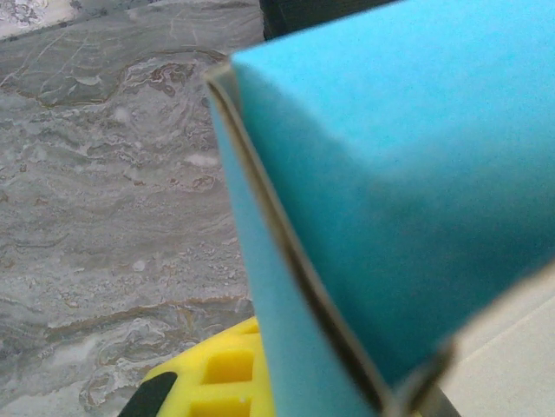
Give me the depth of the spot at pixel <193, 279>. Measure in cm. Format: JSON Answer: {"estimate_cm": 29.0}
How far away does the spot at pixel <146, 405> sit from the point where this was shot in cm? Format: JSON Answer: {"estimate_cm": 5.4}
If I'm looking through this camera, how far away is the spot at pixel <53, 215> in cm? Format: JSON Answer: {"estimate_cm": 32.2}
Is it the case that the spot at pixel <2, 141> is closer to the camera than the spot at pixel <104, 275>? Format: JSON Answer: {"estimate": false}
